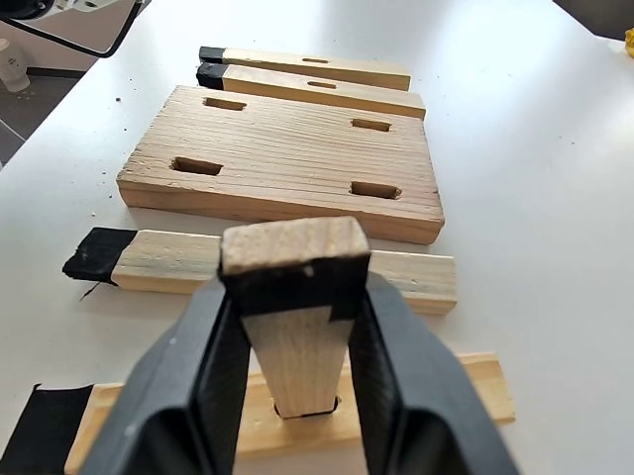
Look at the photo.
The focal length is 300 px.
Under 5 centimetres from the camera, pixel 328,266? (Y/N)
=> N
pixel 473,118 vs the crossbar at 292,245, which is further away
=> pixel 473,118
Pixel 257,276 vs pixel 375,40: is the first one nearer the camera? (Y/N)
=> Y
When you look at this picture and think about how far things are from the camera, which would you say is nearer, pixel 277,344 or pixel 256,165?
=> pixel 277,344
depth from camera for pixel 210,147
=> approx. 23.5 centimetres
Compute the norm of the vector from the crossbar at 292,245 to pixel 210,147.
=> approx. 19.9 centimetres
